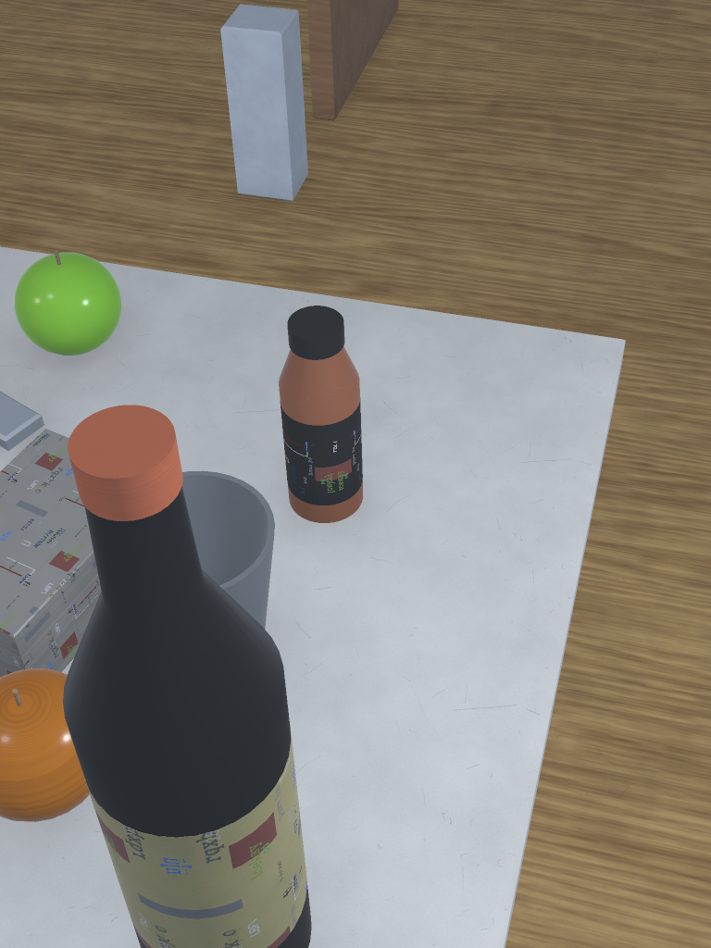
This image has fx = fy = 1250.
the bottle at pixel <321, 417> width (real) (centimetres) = 4.3
